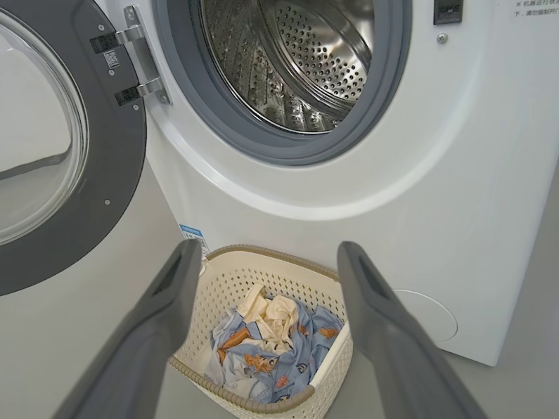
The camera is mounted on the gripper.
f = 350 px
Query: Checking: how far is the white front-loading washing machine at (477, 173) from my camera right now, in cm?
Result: 32.3cm
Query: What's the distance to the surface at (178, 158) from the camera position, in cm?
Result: 56.2cm
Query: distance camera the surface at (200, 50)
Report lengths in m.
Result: 0.492m
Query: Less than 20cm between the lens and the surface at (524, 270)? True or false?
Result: false
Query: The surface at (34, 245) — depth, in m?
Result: 0.451m
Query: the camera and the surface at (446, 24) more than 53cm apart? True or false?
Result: false
